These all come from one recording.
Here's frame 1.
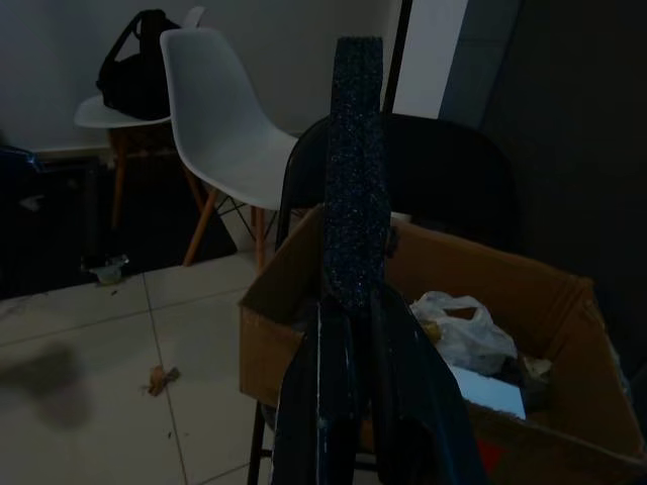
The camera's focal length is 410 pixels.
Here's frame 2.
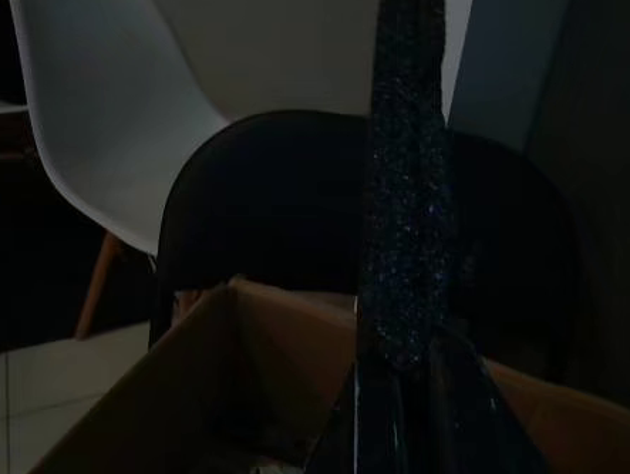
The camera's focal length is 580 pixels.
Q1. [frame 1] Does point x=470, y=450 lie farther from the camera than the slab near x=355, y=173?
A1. no

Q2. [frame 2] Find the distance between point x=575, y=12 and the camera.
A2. Somewhere near 63.1cm.

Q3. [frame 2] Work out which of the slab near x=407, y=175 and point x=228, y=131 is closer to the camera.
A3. Pretty sure it's the slab near x=407, y=175.

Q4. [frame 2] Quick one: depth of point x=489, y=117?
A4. It's about 69.1cm away.

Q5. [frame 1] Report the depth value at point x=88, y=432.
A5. Roughly 97.5cm from the viewpoint.

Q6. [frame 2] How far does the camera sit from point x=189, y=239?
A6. I'd say 59.9cm.

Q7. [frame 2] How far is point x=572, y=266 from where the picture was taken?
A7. 58.5cm, roughly.

